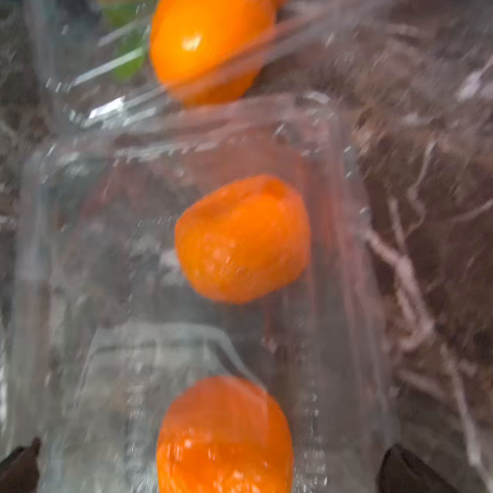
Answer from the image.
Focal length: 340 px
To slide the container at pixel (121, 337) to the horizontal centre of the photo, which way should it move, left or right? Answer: right
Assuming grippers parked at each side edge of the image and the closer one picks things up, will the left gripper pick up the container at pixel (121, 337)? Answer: yes
